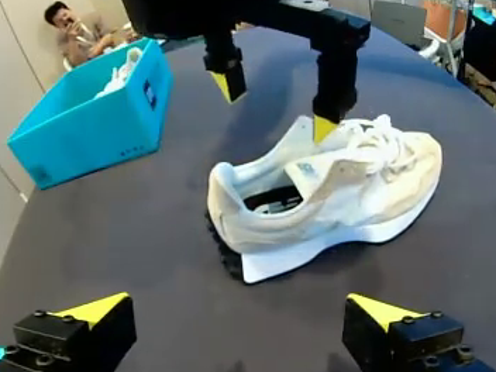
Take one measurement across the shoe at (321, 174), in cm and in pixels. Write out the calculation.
True size ≈ 13.4 cm
Endpoints: (304, 117), (343, 242)
Apparent size = √((343 - 304)² + (242 - 117)²) = 131 px
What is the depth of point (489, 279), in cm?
22.3
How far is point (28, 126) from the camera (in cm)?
54.2
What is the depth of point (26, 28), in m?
1.708
